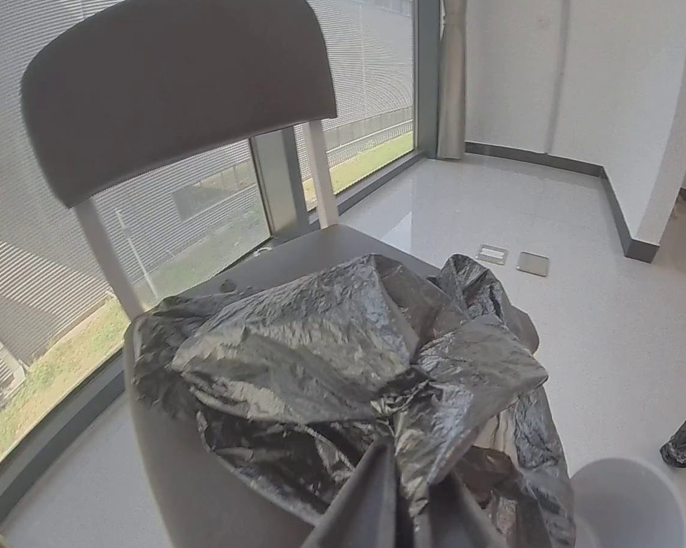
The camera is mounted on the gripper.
I'm trying to tell which is farther from the camera, point (470, 92) or point (347, 185). Reply in plain English. Answer: Point (470, 92) is further.
Please tell me the depth of point (622, 35) as seen from the camera. Reply in plain English. Answer: Close to 120 cm.
Please estimate how far point (618, 101) lies from point (347, 185). Reply in plain English. Answer: That's roughly 198 cm.
